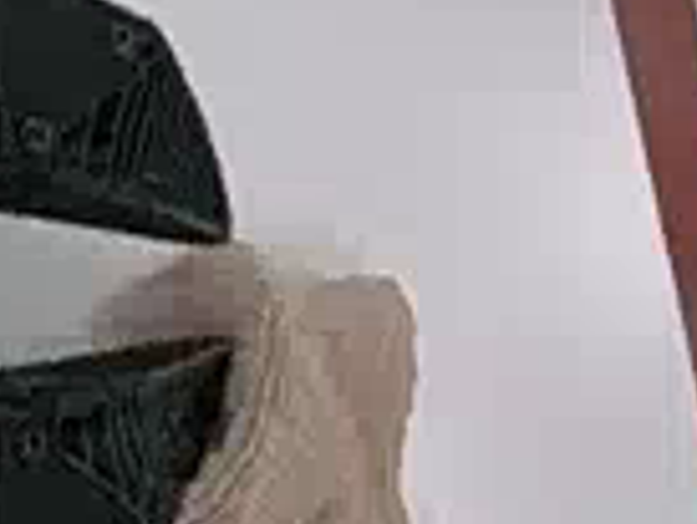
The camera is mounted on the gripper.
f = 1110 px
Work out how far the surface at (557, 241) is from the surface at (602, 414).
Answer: 8.9 cm
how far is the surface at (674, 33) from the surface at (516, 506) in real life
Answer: 249.6 cm
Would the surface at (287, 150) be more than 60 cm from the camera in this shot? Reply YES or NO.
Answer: NO
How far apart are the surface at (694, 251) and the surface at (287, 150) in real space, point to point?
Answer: 256.2 cm
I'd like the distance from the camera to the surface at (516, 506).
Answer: 43.6 cm
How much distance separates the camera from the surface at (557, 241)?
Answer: 47.3 cm
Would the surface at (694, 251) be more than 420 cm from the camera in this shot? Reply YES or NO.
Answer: NO
